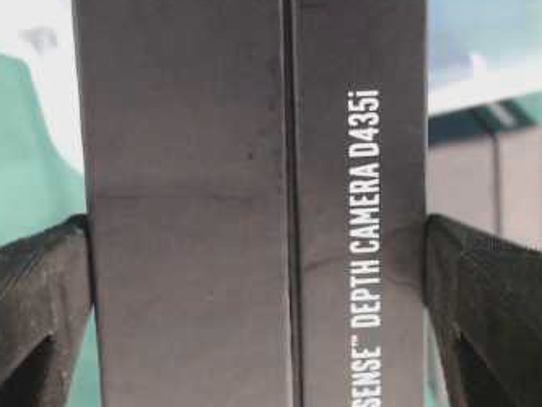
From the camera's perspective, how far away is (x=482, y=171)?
1.489 ft

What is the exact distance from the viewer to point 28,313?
14.1cm

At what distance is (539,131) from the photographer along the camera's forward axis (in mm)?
453

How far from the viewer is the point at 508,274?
5.27 inches

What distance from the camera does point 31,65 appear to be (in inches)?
12.72

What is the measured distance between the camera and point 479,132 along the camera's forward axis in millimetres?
453

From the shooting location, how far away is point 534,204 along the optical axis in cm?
46.7

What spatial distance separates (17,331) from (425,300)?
0.069 meters

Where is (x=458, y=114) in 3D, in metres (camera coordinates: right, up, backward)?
(0.084, 0.040, -0.469)

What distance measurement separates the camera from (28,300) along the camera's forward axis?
14.0 cm

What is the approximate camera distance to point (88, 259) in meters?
0.168

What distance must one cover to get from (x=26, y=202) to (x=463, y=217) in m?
0.215

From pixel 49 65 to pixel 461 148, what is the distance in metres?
0.197

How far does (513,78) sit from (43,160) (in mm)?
252

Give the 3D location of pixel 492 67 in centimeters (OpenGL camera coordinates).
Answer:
(7.5, 4.6, -35.3)

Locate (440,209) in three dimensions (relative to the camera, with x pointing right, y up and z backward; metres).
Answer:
(0.074, -0.003, -0.459)
